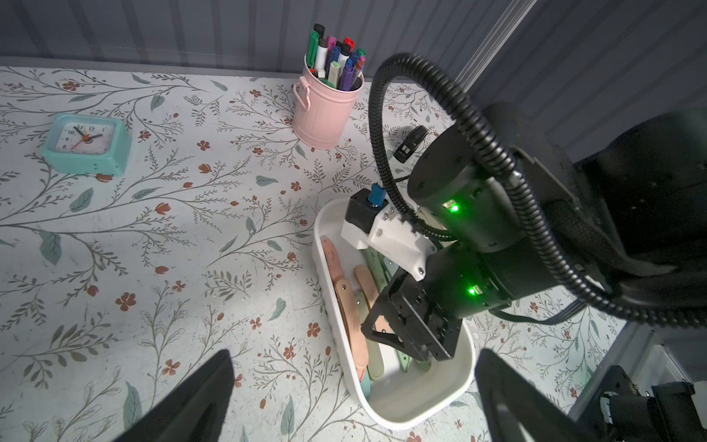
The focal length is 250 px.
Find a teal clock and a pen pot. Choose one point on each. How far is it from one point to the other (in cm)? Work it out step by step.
Teal clock: pixel (87, 143), depth: about 28.3 cm
Pen pot: pixel (325, 105), depth: about 37.1 cm
Difference across the image: about 27.6 cm
Depth difference = 37.1 - 28.3 = 8.8 cm
Distance = sqrt(difference across the image^2 + depth difference^2) = sqrt(27.6^2 + 8.8^2) = 29.0 cm
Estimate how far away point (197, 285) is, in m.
0.283
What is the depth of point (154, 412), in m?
0.065
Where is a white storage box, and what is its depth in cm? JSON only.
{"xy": [411, 395], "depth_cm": 29.2}
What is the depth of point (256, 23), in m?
0.435
